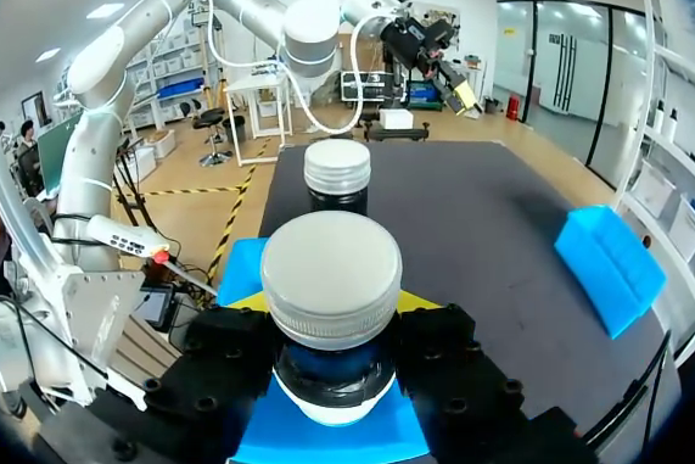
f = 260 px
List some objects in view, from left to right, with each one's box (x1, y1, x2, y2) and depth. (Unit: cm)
- white box: [146, 130, 176, 161]; 235.0 cm
- white storage bin: [166, 57, 183, 74]; 298.7 cm
- black stool: [192, 108, 232, 167]; 208.7 cm
- white table: [225, 73, 293, 167]; 188.9 cm
- white box: [380, 108, 414, 130]; 242.2 cm
- red fire extinguisher: [506, 95, 520, 121]; 341.9 cm

